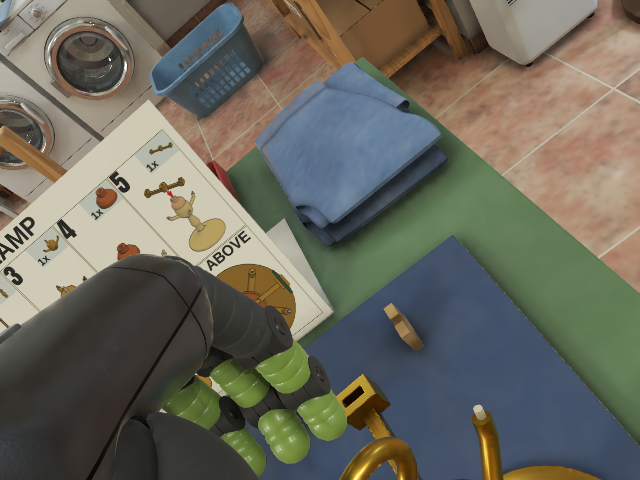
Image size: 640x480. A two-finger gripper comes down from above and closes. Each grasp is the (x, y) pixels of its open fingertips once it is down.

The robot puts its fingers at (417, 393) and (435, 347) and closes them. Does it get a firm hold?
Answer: No

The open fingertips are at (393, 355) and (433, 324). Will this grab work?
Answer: Yes

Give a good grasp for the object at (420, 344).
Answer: [[399, 349], [427, 329]]

